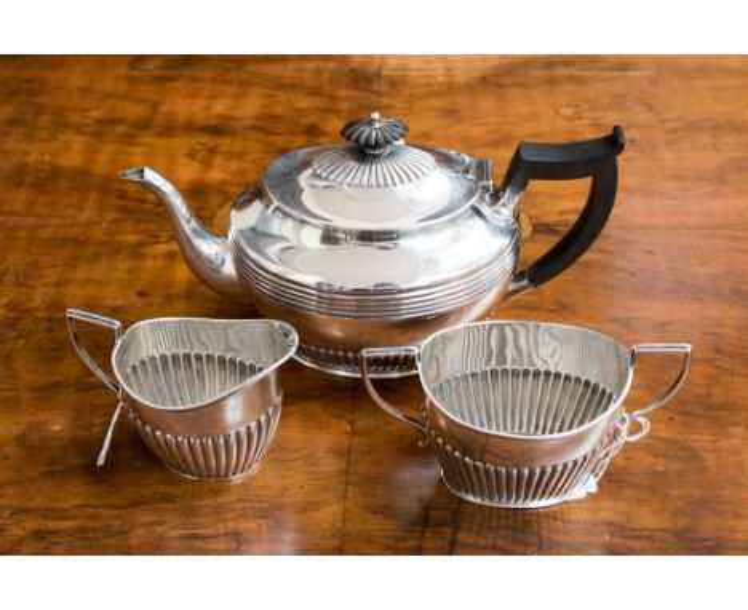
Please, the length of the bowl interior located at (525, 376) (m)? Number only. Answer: 0.108
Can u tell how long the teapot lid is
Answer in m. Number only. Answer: 0.112
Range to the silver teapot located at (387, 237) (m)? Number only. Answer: 1.079
